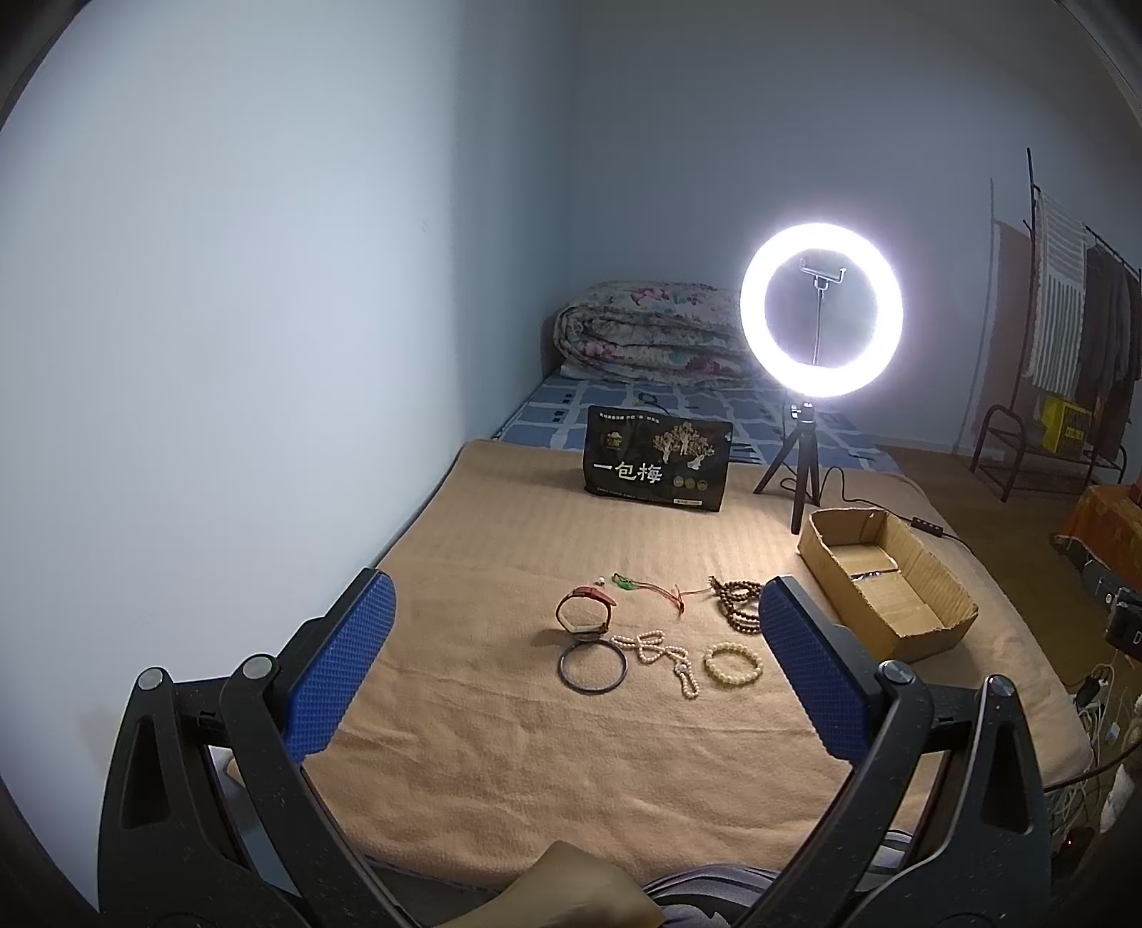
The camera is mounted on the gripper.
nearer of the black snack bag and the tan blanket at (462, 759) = the tan blanket
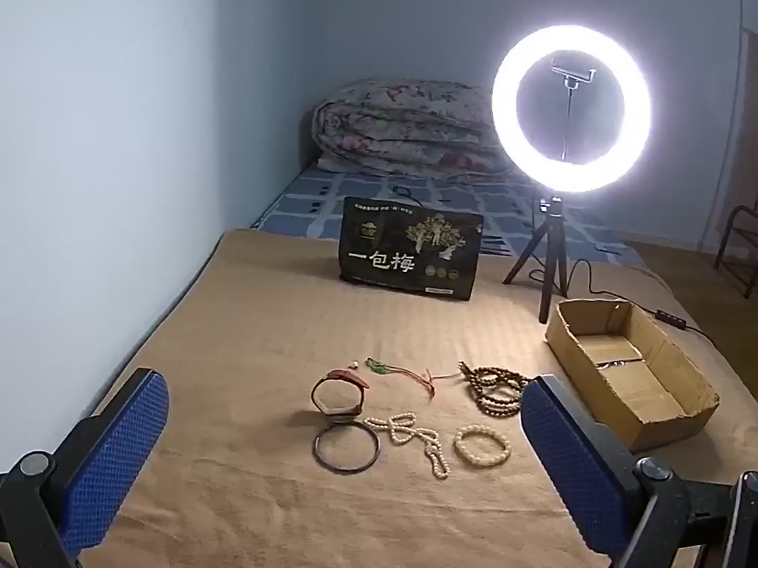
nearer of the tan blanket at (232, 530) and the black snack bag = the tan blanket
